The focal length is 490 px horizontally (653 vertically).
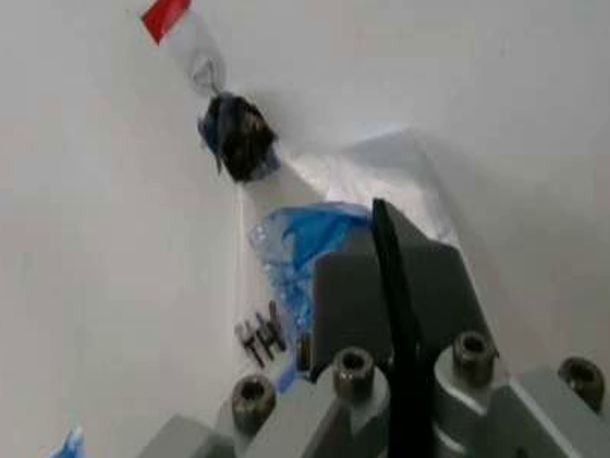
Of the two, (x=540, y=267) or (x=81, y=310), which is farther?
(x=81, y=310)

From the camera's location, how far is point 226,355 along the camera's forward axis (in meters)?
0.57

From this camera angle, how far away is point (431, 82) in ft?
1.47

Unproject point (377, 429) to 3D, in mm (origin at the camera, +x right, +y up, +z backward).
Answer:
(13, -26, -85)

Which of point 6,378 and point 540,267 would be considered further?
point 6,378

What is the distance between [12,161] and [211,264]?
0.23 m

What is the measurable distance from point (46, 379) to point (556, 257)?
0.61m

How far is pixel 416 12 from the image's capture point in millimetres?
435

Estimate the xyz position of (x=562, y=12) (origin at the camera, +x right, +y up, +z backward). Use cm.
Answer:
(22.3, 14.1, -41.6)

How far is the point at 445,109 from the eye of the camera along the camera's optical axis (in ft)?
1.48

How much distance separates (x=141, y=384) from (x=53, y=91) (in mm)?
270

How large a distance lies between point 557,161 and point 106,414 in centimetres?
56.3

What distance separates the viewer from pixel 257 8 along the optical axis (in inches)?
18.01

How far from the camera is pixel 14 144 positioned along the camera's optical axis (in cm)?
54.3

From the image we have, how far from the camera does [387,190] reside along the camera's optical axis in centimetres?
45.1

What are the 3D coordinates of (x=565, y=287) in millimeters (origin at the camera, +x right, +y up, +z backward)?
(258, -43, -475)

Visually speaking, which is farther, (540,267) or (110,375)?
(110,375)

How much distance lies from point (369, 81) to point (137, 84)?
231 millimetres

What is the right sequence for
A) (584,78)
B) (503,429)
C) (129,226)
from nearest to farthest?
(503,429), (584,78), (129,226)

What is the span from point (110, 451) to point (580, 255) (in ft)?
1.92

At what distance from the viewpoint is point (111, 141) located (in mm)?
521

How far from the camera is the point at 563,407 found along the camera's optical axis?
0.234 ft

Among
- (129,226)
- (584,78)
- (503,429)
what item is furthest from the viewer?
(129,226)
